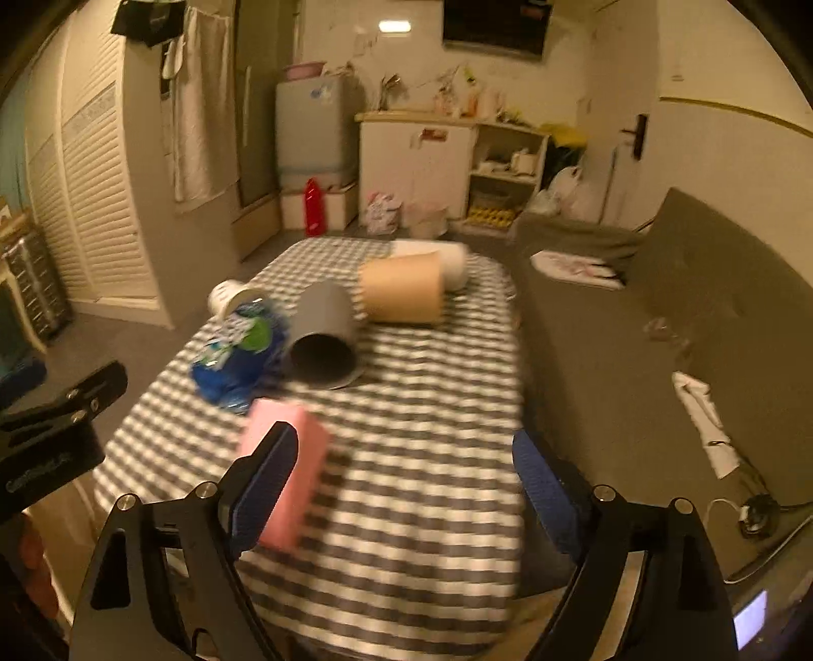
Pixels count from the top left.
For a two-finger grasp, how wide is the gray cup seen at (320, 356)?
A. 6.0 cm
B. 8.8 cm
A

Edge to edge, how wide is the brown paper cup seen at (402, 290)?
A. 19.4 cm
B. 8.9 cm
B

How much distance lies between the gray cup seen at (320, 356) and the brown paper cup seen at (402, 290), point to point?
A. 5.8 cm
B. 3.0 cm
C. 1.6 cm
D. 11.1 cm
D

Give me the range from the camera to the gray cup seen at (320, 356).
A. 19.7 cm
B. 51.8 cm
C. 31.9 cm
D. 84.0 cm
C

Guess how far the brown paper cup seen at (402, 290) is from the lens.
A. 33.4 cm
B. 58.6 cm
A

